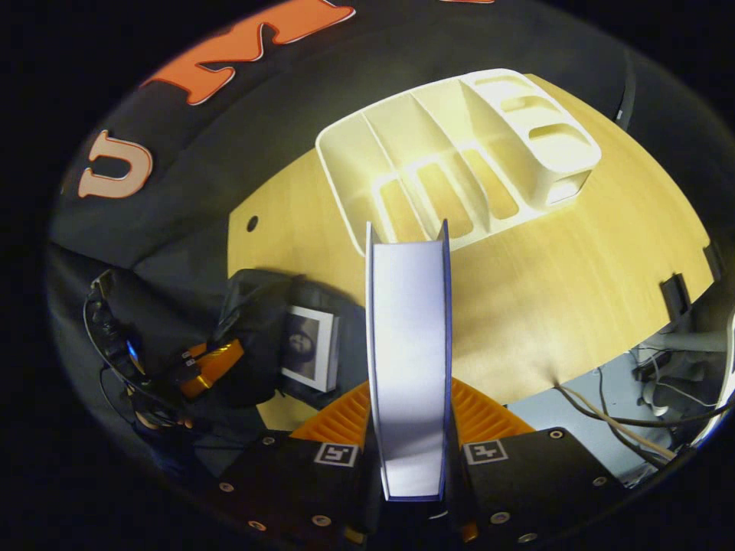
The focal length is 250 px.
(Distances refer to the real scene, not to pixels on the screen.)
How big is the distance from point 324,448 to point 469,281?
0.330 metres

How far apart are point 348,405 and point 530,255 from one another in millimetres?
334

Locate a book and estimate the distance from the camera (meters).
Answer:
[409,344], 0.100 meters

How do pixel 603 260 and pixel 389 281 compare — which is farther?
pixel 603 260

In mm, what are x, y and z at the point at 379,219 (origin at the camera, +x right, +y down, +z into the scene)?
(19, -113, 426)

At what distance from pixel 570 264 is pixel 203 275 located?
93.2cm

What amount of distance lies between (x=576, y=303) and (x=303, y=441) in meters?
0.373

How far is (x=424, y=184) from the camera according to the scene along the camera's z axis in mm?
410

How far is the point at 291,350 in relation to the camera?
0.440 metres

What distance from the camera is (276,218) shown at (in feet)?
2.001

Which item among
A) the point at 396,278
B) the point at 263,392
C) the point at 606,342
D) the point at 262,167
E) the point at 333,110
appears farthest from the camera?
the point at 262,167

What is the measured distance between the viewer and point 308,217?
0.546 metres

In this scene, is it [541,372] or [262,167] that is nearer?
[541,372]

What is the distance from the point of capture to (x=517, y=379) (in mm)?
276

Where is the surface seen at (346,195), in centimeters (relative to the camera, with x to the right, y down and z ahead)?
(-3.3, -12.9, 33.3)

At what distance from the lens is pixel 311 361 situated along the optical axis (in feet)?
1.354

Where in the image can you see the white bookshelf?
(449, 153)

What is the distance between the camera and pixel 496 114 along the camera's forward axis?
0.713 ft

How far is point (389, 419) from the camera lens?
9.6 centimetres
